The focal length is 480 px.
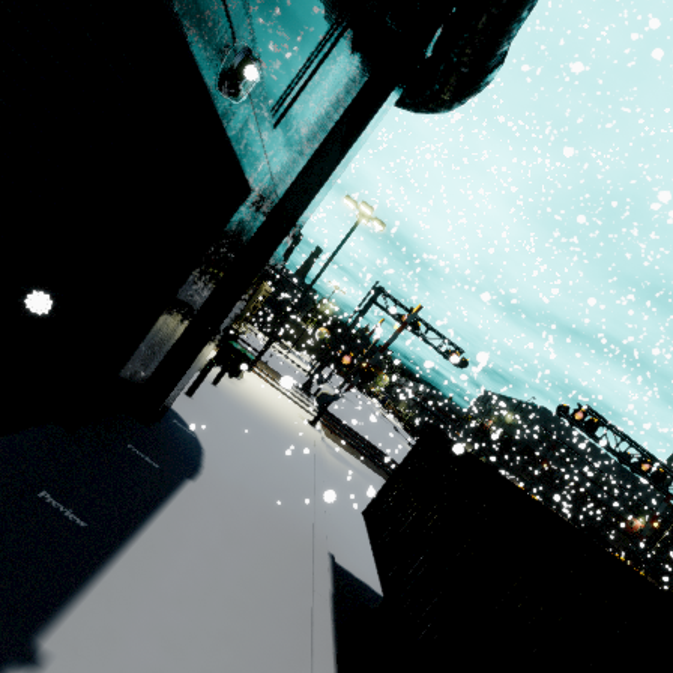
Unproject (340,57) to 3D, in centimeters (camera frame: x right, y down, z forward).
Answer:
(3, -388, 710)

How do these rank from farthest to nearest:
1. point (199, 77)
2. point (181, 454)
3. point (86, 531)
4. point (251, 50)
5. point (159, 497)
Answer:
point (181, 454) > point (159, 497) > point (86, 531) > point (251, 50) > point (199, 77)

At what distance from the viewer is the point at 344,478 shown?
18.1 m

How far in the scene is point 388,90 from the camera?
9193 millimetres

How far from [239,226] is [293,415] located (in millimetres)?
14495

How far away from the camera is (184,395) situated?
12.5 m

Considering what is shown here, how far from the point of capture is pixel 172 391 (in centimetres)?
897

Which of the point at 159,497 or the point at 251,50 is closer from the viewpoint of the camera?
the point at 251,50

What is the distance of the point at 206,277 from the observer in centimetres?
809

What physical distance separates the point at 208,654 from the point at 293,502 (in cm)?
612

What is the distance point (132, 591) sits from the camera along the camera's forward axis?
4.78 m

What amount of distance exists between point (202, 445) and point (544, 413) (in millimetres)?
65043

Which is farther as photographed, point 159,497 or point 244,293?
point 244,293

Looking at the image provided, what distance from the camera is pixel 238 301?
29.7 feet

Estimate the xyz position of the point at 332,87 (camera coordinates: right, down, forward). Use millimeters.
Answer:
(-81, -3761, 7669)

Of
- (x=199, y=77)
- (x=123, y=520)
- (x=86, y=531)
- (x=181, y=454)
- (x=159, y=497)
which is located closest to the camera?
(x=199, y=77)

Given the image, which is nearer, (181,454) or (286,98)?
(286,98)

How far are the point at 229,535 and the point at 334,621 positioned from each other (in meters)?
2.25

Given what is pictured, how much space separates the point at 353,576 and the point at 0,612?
25.2 feet

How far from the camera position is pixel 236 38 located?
4.34m

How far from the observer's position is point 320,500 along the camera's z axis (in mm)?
12185

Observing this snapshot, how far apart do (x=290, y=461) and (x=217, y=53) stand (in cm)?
1136

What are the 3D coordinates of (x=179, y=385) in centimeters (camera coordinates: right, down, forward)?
(-309, 99, 922)
